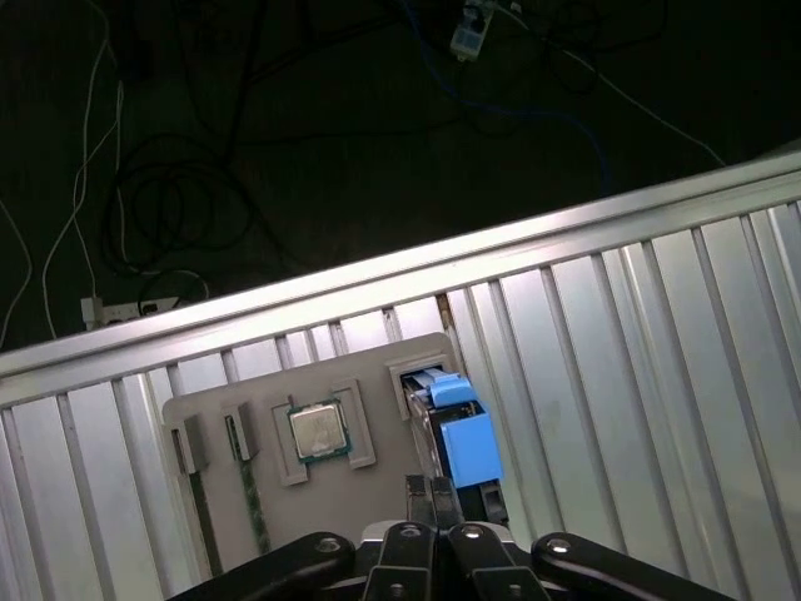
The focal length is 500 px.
1. Do you know how wide the processor chip is?
About 4 centimeters.
2. What distance separates the green memory stick at [253, 502] from the disk at [466, 448]?
~19 centimeters
